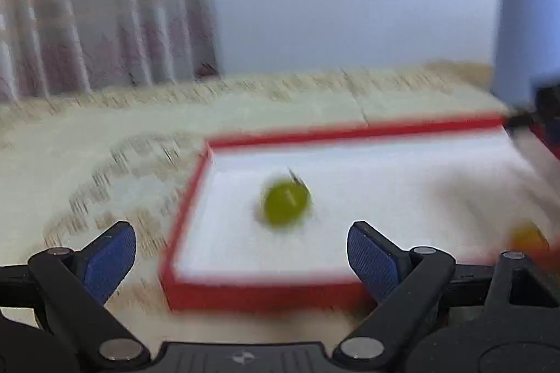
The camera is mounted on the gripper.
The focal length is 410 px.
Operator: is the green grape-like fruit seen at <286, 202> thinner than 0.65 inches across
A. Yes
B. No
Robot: B.
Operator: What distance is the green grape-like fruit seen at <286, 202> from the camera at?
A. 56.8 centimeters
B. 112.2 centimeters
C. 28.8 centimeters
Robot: C.
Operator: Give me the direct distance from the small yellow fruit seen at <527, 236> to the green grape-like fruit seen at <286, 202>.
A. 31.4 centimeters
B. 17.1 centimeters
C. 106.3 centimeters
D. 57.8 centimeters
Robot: B.
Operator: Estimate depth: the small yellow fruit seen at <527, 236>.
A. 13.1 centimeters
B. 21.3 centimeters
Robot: B.
